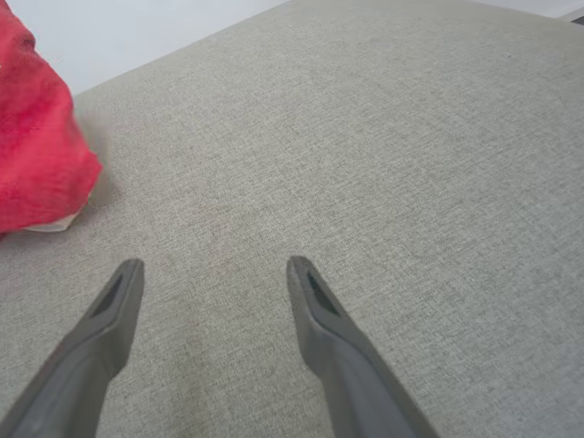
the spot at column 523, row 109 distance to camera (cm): 20
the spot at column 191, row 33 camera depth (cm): 58
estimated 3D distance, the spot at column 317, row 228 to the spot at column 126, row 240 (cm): 10
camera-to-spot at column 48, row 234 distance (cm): 18
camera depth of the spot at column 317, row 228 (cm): 16
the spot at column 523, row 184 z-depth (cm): 17
